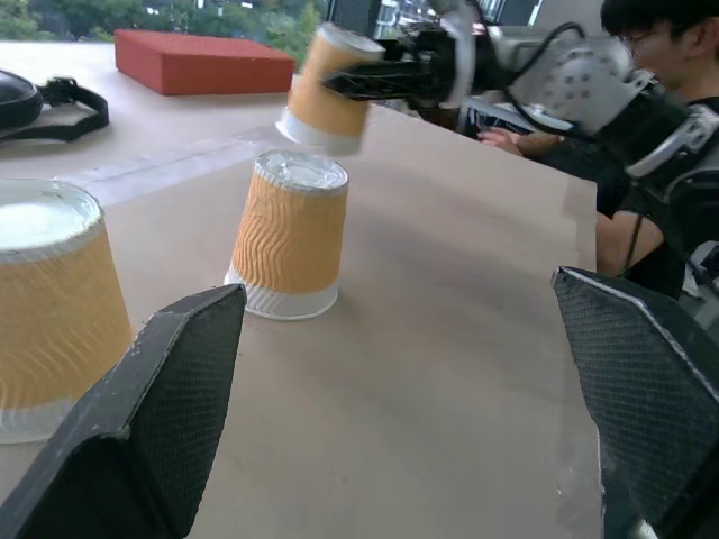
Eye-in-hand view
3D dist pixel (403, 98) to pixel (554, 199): 33.5 cm
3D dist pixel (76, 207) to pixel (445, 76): 25.2 cm
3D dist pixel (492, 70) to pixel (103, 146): 34.6 cm
